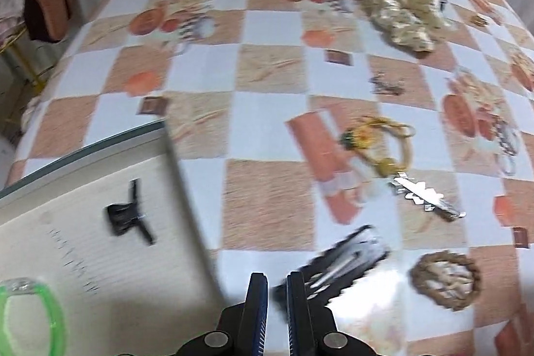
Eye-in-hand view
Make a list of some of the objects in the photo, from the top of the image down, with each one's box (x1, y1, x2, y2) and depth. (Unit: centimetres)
yellow hair tie: [341, 116, 415, 177], 26.8 cm
silver hair clip: [390, 172, 466, 221], 25.6 cm
black hair clip: [106, 179, 155, 245], 20.8 cm

